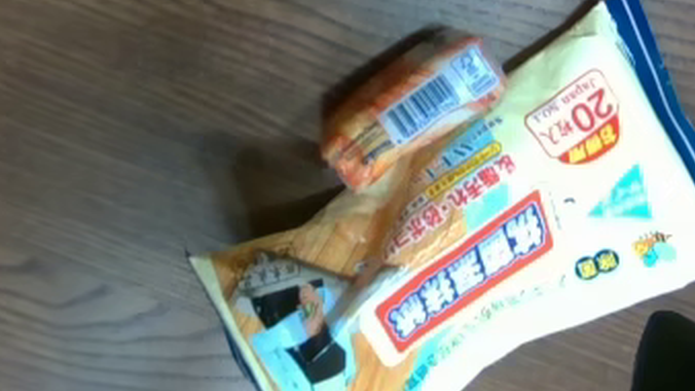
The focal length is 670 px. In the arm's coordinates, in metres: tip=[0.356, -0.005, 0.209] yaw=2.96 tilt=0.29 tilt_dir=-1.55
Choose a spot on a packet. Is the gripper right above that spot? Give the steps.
Packet: pixel (545, 215)
Where the gripper would land: (298, 103)
Gap right in the picture ≈ 0.106 m
Gap up in the picture ≈ -0.041 m
Picture right, in the arm's axes = (cos(yaw), sin(yaw)) = (cos(2.96), sin(2.96)) = (-0.984, 0.181)
Picture up, in the arm's axes = (-sin(yaw), cos(yaw)) = (-0.181, -0.984)
Move = gap right · picture right + gap up · picture up = 0.106 · (-0.984, 0.181) + (-0.041) · (-0.181, -0.984) = (-0.097, 0.060) m
Target = tip + move = (0.356, -0.005) + (-0.097, 0.060) = (0.259, 0.055) m
Distance to move = √((-0.097)² + 0.060²) = 0.114 m
Lined up (within 0.02 m)? 0.114 ≥ 0.02, so no
